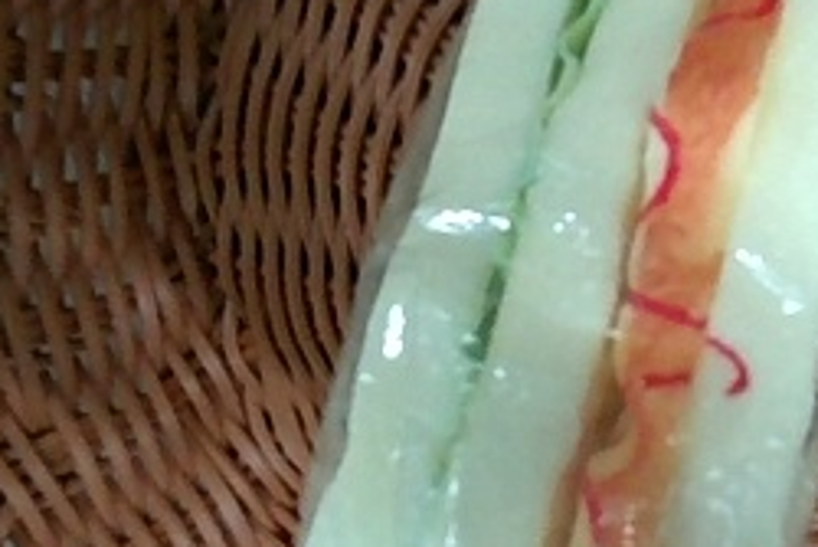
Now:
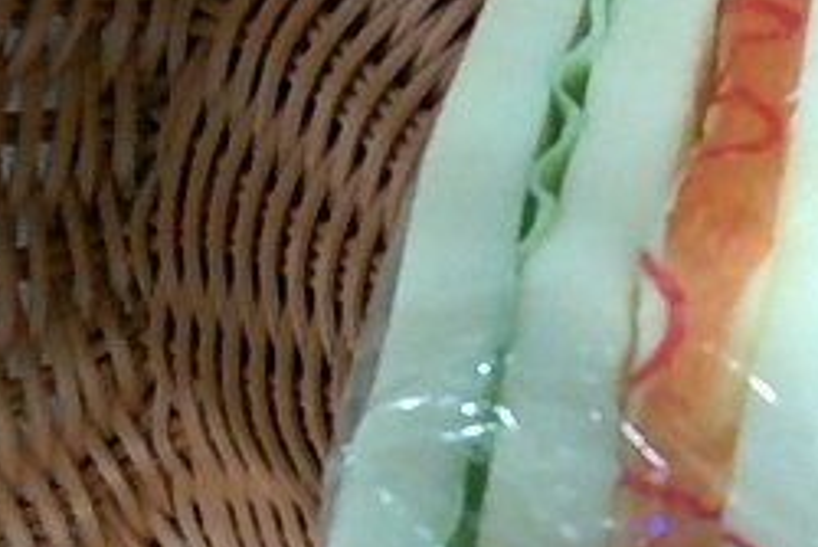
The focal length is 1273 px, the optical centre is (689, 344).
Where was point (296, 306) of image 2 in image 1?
[349, 215]
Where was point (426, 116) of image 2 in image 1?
[459, 28]
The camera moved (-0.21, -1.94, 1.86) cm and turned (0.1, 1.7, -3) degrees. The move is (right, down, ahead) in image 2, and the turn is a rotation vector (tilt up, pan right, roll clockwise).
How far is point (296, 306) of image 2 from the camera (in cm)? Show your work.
Same point in image 1: (349, 215)
Lens distortion: small
Without the rotation = (349, 215) rotated by (-0.1, -1.7, 3) degrees = (316, 197)
Parallax in y = 197 - 306 = -109 px
Pixels from centre = 197 - 344 = -147 px
Depth = (focal length · move down - pixels from centre · move ahead) / parallax = (1273 · (-1.94) - (-147) · 1.86) / (-109) = (-2469.62 - (-273.42)) / (-109) = -2196.2 / (-109) = 20.1 cm
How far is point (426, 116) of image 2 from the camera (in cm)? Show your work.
Same point in image 1: (459, 28)
Lens distortion: small
Without the rotation = (459, 28) rotated by (-0.1, -1.7, 3) degrees = (437, 16)
Parallax in y = 16 - 116 = -100 px
Pixels from centre = 16 - 344 = -328 px
Depth = (focal length · move down - pixels from centre · move ahead) / parallax = (1273 · (-1.94) - (-328) · 1.86) / (-100) = (-2469.62 - (-610.08)) / (-100) = -1859.54 / (-100) = 18.6 cm
